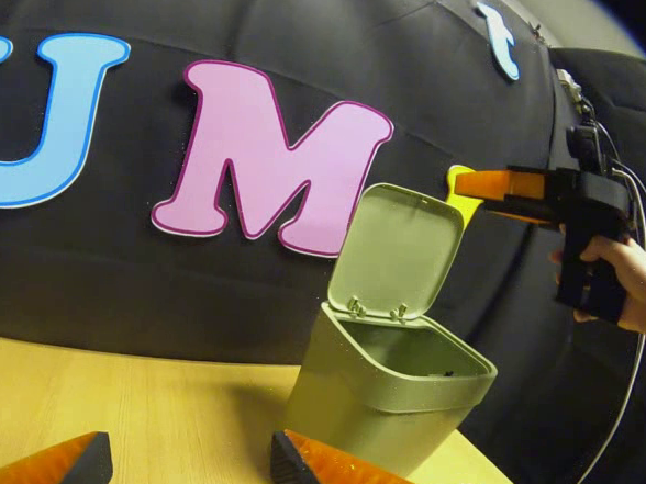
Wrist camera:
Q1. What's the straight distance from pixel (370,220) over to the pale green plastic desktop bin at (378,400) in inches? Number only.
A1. 10.0

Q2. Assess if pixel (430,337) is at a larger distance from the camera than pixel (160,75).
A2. yes

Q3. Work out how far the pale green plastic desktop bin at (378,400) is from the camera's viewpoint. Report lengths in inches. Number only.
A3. 12.1

